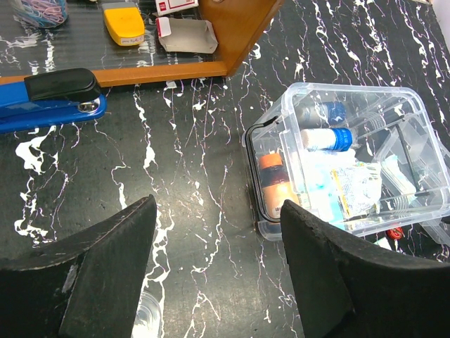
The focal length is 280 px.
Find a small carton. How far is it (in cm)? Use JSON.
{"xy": [190, 35], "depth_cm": 37.8}
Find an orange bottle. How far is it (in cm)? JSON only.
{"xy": [275, 183], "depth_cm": 33.8}
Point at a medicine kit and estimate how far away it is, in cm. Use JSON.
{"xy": [355, 153], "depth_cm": 44.3}
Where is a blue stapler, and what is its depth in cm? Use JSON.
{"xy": [61, 96], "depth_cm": 27.2}
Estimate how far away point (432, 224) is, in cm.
46.3
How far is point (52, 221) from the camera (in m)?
0.284
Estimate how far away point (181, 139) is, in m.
0.358
